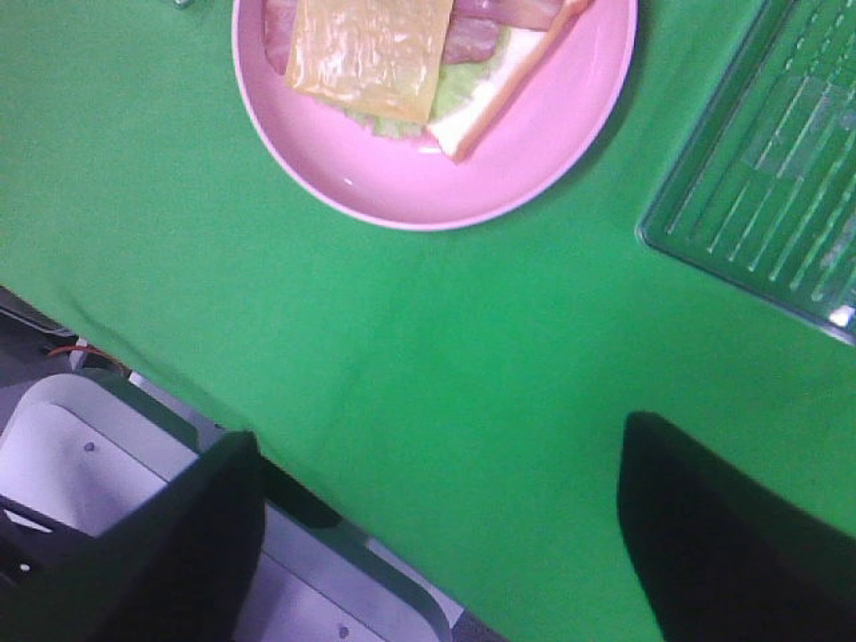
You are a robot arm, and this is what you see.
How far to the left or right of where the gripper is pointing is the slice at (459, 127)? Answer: 2.1 centimeters right
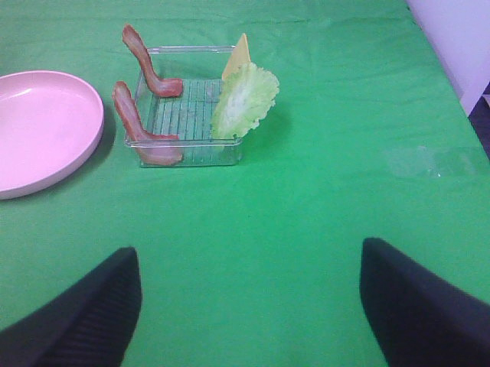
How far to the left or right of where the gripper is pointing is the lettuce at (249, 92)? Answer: 1.2 centimeters right
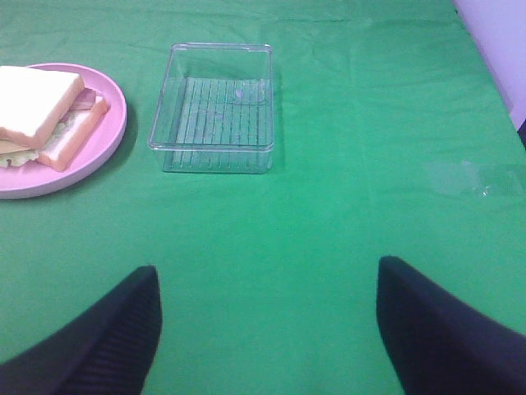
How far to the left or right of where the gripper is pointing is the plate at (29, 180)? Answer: 23.6 centimeters left
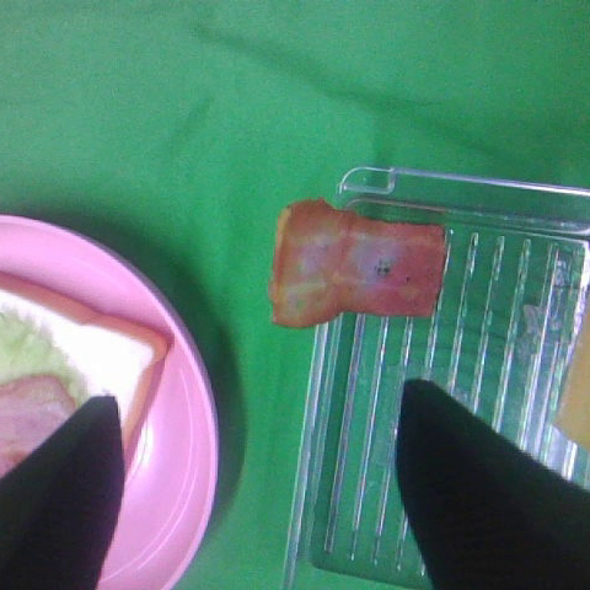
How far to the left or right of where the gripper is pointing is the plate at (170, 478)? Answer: 3.6 centimeters left
